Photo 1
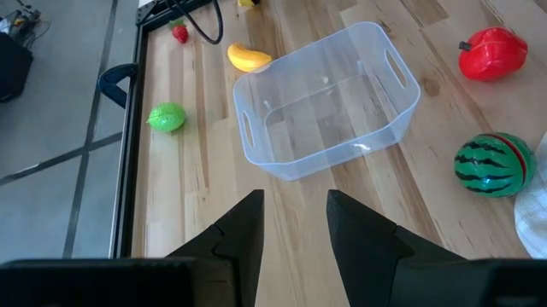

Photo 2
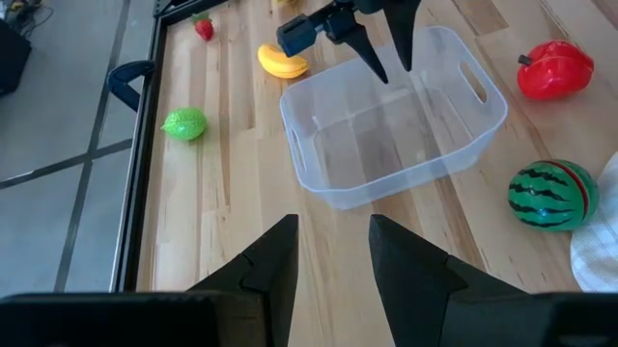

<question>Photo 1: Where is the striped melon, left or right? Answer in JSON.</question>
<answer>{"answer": "right"}</answer>
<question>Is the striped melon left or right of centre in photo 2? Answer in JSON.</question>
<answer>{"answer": "right"}</answer>
